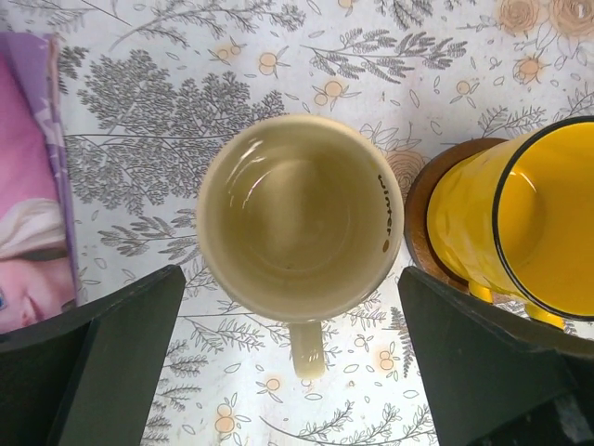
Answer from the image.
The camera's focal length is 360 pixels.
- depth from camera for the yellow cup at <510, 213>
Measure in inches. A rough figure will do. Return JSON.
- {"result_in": 9}
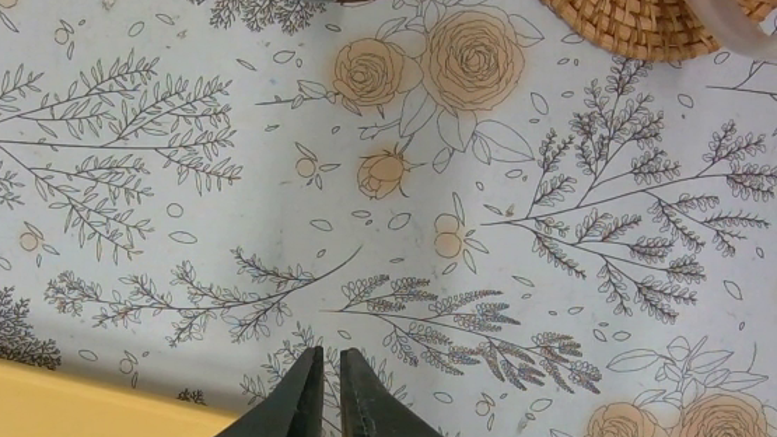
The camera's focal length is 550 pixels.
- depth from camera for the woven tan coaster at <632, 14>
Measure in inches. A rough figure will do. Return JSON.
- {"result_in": 8}
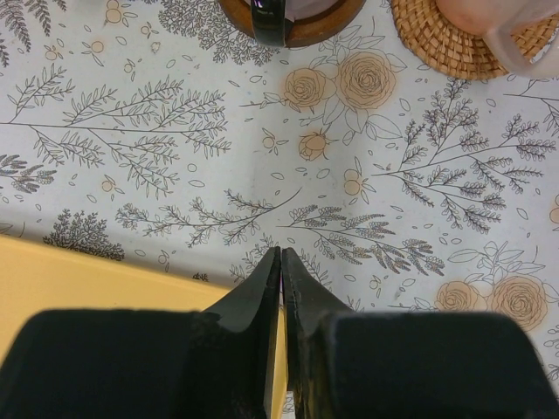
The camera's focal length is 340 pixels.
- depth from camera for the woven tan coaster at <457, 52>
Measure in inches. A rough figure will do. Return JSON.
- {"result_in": 9}
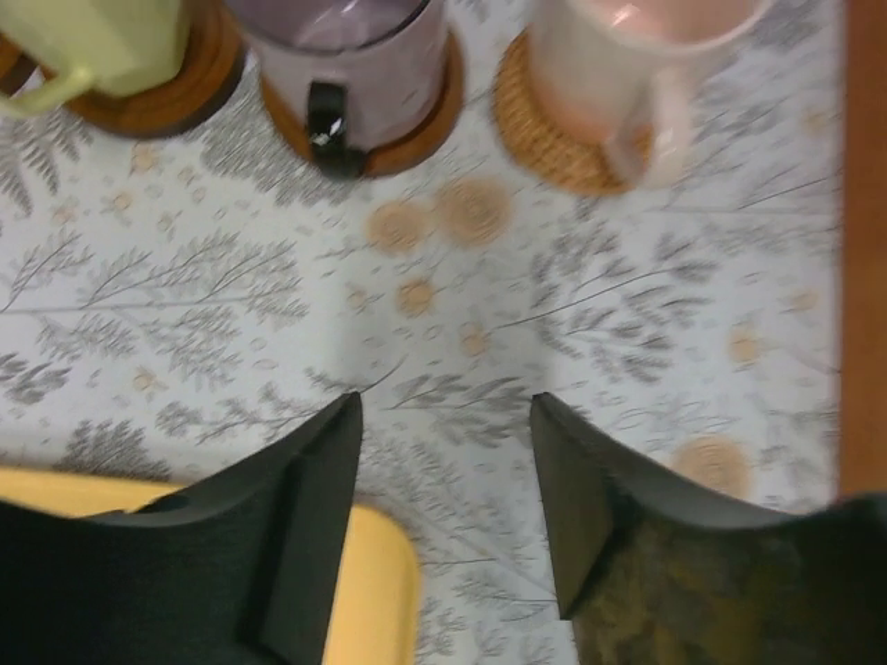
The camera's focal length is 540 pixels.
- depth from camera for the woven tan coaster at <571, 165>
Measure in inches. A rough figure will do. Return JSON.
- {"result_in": 11}
